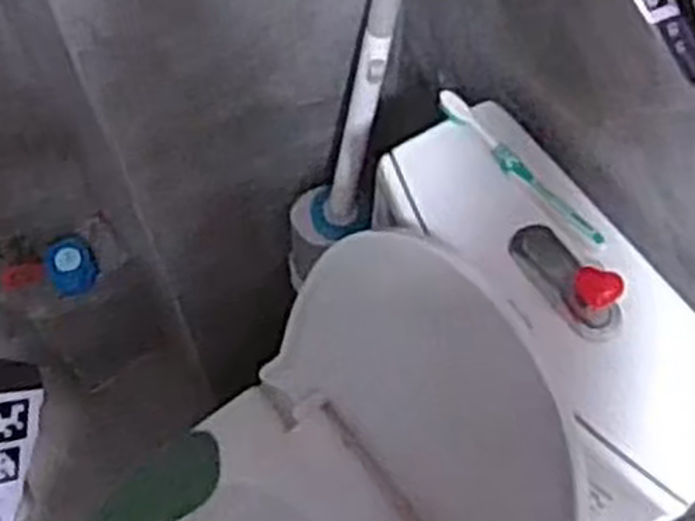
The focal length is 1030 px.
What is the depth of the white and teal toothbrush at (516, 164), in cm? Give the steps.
Edges: (439, 93), (599, 248)
Physical size parallel to the image plane ~ 18.4 cm
Size in the image = sqrt((599 - 439)**2 + (248 - 93)**2) = 223 px
Depth = focal length * physical size / size in the image = 1030 * 18.4 / 223 = 85.0 cm
